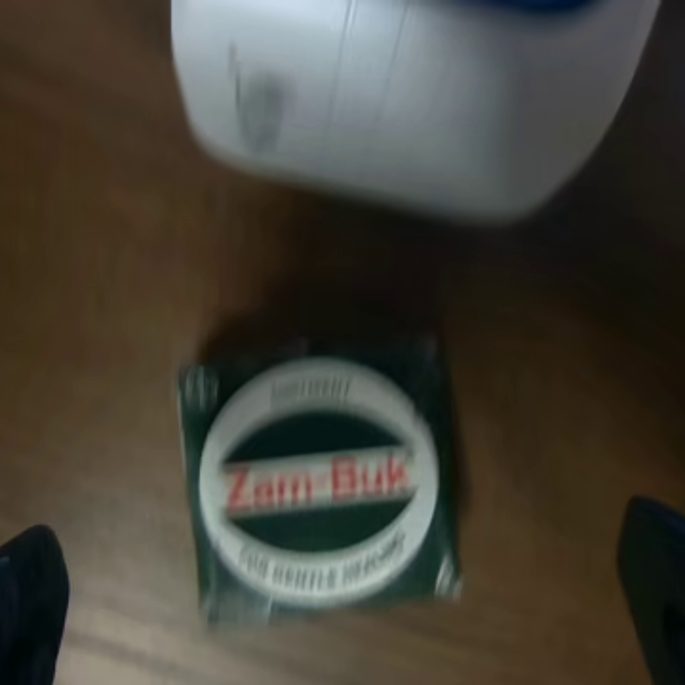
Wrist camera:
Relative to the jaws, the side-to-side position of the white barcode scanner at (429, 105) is 0.8 inches right.
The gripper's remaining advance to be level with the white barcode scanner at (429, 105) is 2.2 inches.
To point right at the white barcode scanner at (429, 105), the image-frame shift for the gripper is up.
